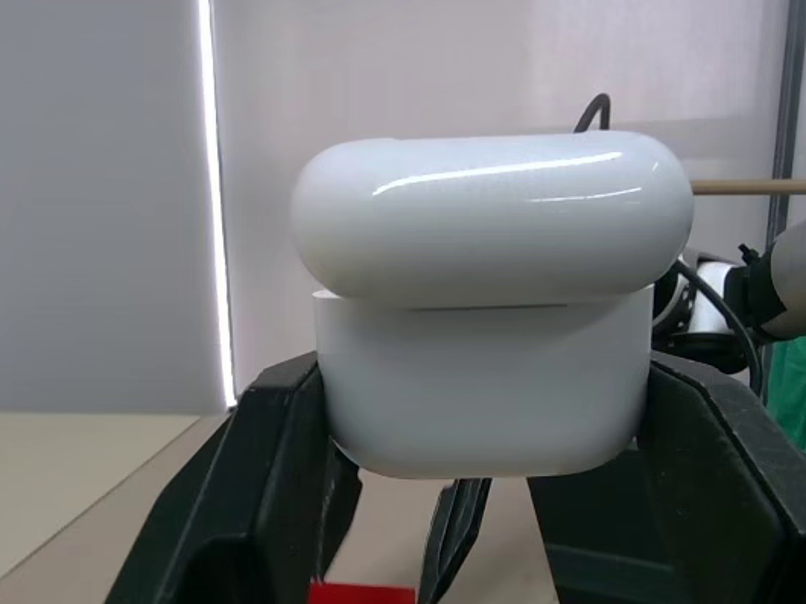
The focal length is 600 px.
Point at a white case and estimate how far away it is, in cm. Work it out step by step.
Position in the image: (490, 302)
Edges: (489, 138), (501, 477)
Span in the image = sqrt((501 - 489)**2 + (477 - 138)**2) = 339 px
Real span ~ 4.8 cm
Distance = focal length * real span / span in the image = 600 * 4.8 / 339 = 8.5 cm
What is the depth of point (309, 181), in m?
0.07
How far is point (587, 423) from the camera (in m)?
0.09
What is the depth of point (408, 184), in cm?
7.1
